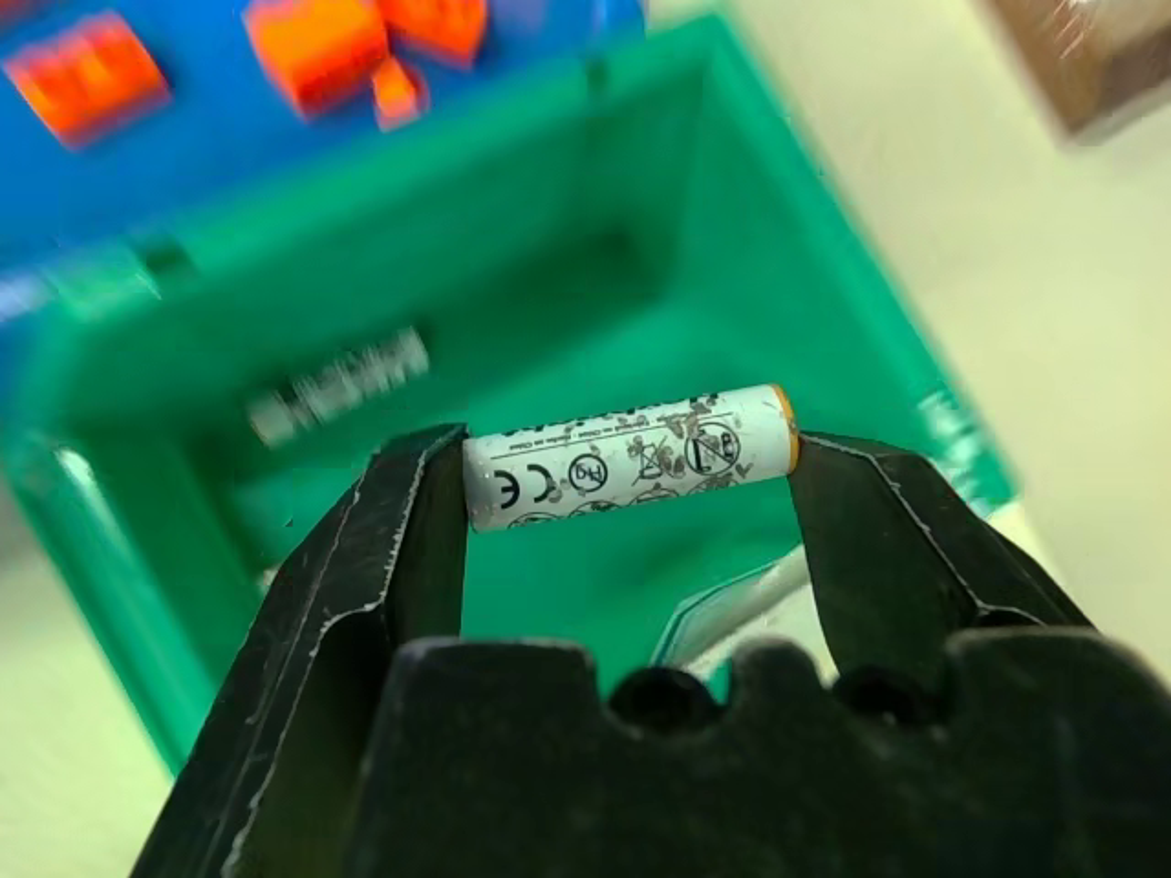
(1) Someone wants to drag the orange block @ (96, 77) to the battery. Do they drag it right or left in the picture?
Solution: right
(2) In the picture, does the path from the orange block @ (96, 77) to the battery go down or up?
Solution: down
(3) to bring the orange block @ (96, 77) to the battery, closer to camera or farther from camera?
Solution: closer
